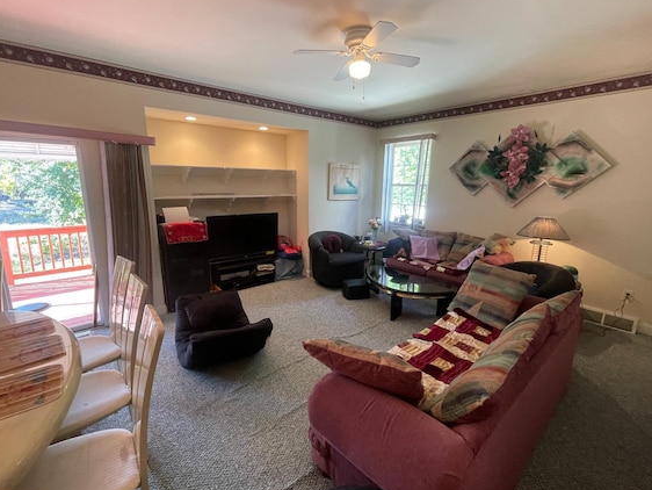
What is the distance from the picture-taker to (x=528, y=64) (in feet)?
8.77

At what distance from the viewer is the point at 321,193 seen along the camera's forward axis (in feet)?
15.6

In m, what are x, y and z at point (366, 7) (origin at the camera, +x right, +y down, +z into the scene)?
(0.26, -1.52, 1.88)

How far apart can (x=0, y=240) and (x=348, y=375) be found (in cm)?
332

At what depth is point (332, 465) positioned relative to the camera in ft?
4.73

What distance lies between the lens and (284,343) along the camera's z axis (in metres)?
2.75

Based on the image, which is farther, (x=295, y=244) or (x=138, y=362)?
(x=295, y=244)

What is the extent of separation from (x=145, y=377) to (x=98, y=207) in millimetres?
2546

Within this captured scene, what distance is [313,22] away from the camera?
6.73 feet

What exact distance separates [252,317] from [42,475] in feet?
7.46

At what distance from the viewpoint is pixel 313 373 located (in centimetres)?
232

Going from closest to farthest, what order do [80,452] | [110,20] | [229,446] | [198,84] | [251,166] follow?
[80,452], [229,446], [110,20], [198,84], [251,166]

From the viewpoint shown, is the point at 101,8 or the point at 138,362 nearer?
the point at 138,362

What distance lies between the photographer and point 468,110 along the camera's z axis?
405 centimetres

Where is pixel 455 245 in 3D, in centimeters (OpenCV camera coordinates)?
(183, 1, 416)

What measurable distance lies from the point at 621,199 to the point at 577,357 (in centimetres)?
172

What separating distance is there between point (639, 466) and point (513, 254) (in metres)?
2.56

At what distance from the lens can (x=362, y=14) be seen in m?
1.95

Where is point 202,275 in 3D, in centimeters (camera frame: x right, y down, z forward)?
(-152, 38, 363)

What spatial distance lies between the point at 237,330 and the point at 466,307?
190 centimetres

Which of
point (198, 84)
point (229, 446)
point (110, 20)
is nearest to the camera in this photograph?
point (229, 446)

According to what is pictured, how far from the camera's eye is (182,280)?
3502 mm

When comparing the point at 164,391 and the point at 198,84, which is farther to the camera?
the point at 198,84
